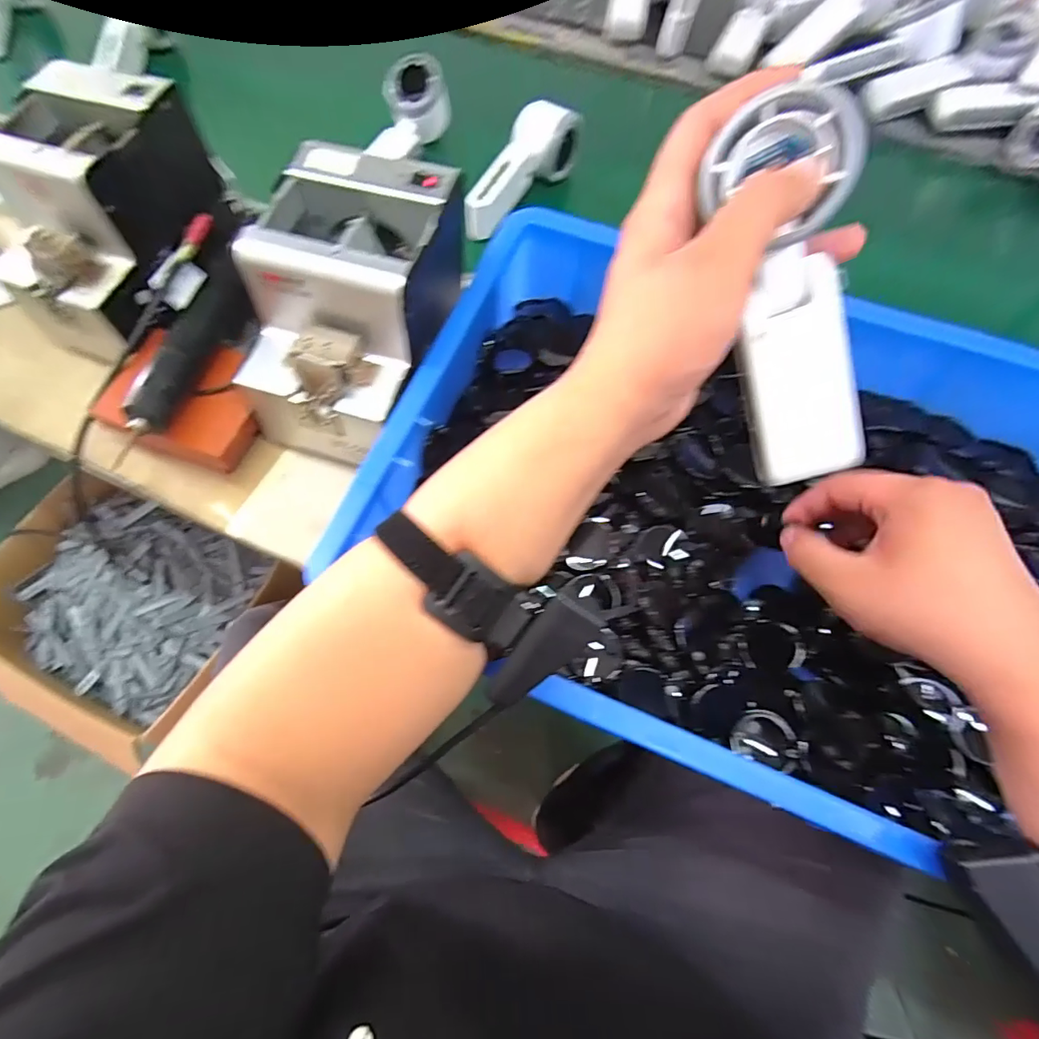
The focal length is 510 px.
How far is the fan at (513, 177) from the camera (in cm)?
53.6
